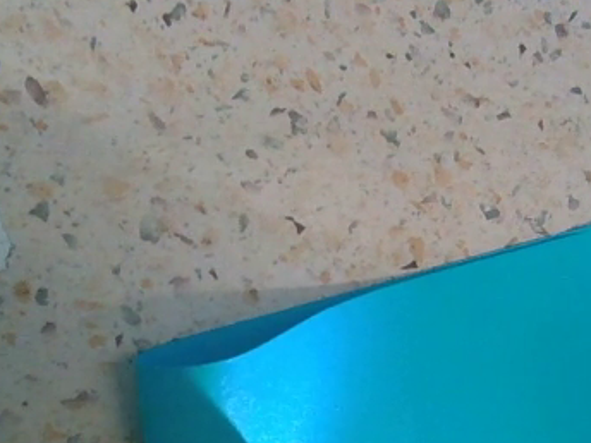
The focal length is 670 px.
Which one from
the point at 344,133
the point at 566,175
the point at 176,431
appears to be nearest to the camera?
the point at 176,431

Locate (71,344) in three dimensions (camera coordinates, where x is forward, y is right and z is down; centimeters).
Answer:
(8.2, -2.8, 1.5)

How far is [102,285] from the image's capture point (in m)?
0.085

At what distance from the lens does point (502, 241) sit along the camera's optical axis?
0.119m

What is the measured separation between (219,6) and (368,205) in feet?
0.120

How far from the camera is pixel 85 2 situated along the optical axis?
0.291 ft

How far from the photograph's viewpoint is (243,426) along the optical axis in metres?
0.087

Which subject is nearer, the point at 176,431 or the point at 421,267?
the point at 176,431

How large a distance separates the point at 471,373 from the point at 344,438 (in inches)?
1.04

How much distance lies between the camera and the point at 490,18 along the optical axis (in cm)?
12.4

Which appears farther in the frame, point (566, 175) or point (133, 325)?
point (566, 175)

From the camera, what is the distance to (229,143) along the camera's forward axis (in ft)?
0.315

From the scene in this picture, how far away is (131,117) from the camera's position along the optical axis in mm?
90

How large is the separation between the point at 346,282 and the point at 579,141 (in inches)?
2.37

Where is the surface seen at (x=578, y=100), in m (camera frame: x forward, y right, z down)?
(0.133, 0.054, -0.023)

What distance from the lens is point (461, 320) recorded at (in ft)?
0.358

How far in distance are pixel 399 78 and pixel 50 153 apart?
5.7 cm

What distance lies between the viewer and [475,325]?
11.0 cm

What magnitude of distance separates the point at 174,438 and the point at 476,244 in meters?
0.061

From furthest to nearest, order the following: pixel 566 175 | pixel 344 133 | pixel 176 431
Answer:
pixel 566 175 > pixel 344 133 > pixel 176 431

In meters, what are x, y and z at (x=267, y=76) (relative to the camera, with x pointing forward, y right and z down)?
(0.100, -0.004, -0.021)

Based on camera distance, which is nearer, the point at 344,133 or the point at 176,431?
the point at 176,431

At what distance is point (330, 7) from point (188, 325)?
0.177 feet
